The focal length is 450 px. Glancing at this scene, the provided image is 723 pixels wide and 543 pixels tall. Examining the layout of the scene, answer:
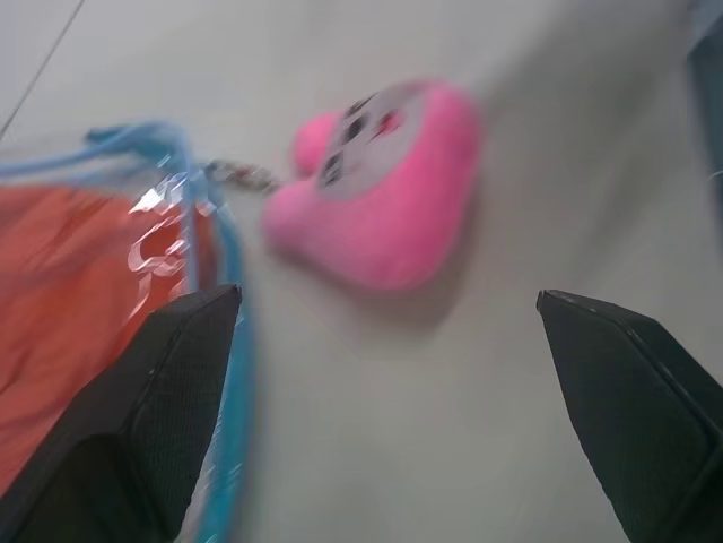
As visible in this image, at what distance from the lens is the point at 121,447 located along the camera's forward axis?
0.06 m

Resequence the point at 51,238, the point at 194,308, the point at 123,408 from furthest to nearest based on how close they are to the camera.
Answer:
the point at 51,238 > the point at 194,308 > the point at 123,408

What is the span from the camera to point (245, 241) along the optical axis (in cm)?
20.7

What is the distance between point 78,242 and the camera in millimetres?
207

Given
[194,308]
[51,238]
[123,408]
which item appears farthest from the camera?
[51,238]

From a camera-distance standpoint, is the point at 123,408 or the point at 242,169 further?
the point at 242,169

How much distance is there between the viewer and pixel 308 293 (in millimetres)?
189

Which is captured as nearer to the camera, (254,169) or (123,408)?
(123,408)

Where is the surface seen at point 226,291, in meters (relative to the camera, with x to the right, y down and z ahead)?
(-0.029, 0.004, 0.094)

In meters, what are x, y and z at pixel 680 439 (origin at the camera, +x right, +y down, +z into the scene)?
(0.044, 0.023, 0.060)

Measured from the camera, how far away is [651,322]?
0.07 metres

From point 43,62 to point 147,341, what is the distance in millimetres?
409

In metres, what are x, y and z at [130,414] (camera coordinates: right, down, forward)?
(-0.030, 0.018, 0.057)

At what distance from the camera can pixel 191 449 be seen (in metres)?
0.07

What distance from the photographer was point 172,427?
0.220ft

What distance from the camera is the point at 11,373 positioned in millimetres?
178

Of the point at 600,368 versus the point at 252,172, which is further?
the point at 252,172

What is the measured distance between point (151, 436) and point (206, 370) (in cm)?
1.8

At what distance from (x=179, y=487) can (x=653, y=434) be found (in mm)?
72

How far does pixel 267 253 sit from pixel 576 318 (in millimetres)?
145

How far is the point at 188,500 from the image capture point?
0.07 meters
